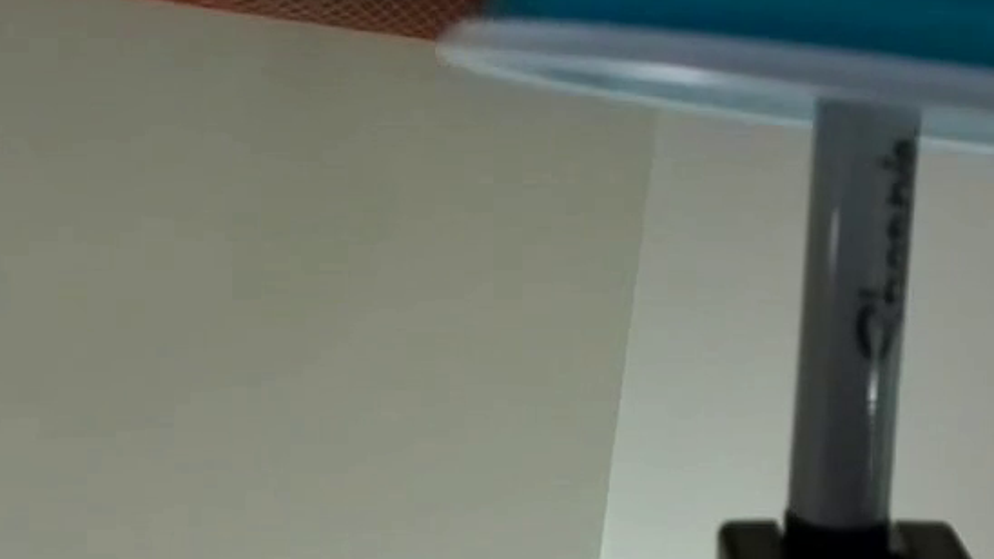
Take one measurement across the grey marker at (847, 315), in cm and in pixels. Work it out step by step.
Physical span ~ 1.1 cm
Edge pixels: (802, 312), (901, 319)
Apparent span = sqrt((901 - 802)**2 + (319 - 312)**2) = 99 px
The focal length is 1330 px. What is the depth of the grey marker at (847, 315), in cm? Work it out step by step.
Depth = focal length * physical span / apparent span = 1330 * 1.1 / 99 = 14.8 cm
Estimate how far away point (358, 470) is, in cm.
146.4
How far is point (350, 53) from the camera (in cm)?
131.4
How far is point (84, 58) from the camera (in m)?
1.164
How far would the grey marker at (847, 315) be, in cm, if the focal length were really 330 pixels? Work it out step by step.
Depth = focal length * physical span / apparent span = 330 * 1.1 / 99 = 3.7 cm
